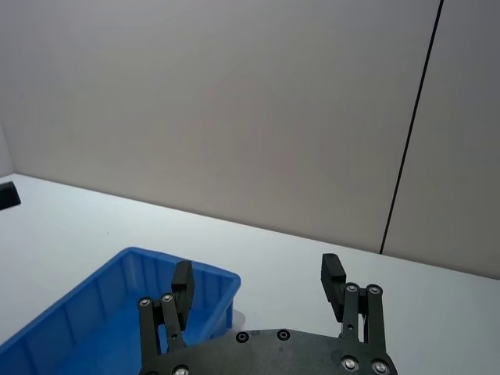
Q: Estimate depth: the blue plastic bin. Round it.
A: 39 centimeters.
